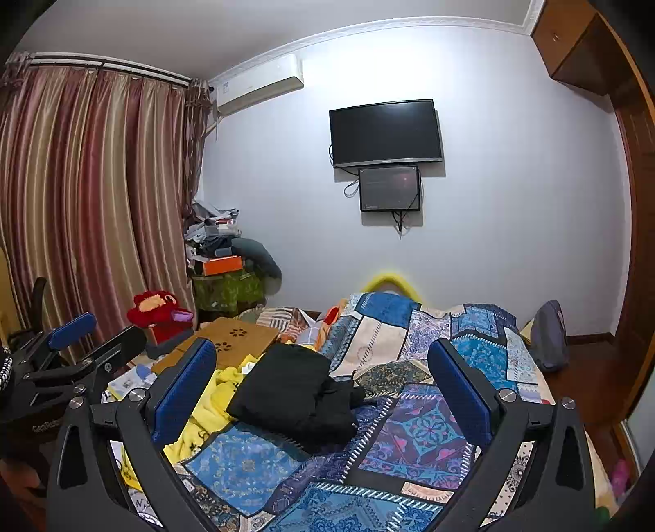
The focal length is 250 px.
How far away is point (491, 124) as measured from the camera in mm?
1108

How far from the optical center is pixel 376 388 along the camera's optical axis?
1.814 feet

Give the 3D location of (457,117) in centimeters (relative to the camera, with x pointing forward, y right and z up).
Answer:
(119.1, 87.5, 96.5)

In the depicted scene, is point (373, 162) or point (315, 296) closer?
point (373, 162)

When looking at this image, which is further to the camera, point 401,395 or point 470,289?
point 470,289

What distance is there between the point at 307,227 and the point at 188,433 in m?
1.53

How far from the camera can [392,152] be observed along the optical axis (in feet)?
4.48

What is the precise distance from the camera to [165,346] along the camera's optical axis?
39.06 inches

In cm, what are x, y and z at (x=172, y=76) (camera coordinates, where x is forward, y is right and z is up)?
(144.9, -129.1, 172.5)

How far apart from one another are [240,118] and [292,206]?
951 mm

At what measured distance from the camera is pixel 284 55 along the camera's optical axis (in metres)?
1.39

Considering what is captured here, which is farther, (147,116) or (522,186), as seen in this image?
(147,116)

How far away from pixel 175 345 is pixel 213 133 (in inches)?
73.47

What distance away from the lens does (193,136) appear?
1.76 m

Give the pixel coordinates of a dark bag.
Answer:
(549, 336)

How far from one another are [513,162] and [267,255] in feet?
5.93

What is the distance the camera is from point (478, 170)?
1232mm

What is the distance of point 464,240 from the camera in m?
1.38
